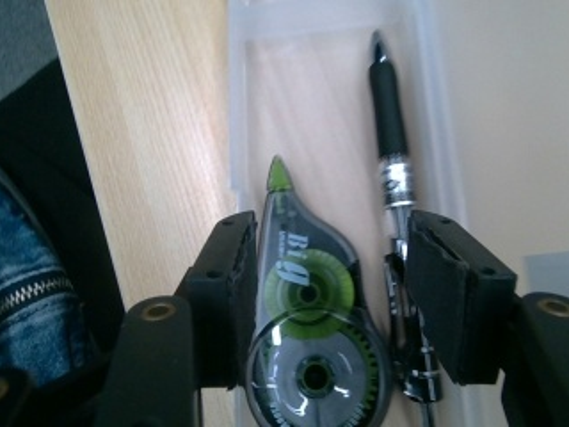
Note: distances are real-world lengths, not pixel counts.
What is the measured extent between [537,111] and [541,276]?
0.065 metres

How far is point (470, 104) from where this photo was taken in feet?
0.498

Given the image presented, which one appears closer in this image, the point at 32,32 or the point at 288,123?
the point at 288,123

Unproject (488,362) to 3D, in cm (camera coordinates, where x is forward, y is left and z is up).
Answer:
(7.1, -3.9, -2.8)

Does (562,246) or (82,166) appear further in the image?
(82,166)

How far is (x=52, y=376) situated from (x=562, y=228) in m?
0.214

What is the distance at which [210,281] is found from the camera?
0.234ft

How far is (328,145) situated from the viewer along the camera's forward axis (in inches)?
6.18

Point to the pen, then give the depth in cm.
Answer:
(388, 134), 14.4 cm

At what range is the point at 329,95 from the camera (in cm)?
16.1

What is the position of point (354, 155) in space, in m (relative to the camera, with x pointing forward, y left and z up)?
(0.155, -0.028, 0.023)

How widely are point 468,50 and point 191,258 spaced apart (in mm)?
142

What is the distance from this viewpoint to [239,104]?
0.166m

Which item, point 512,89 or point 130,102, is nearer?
point 512,89

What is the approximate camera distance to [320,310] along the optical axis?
0.131m

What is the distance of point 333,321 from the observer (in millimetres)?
129

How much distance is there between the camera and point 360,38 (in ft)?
0.537

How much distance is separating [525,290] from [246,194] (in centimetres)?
11.1
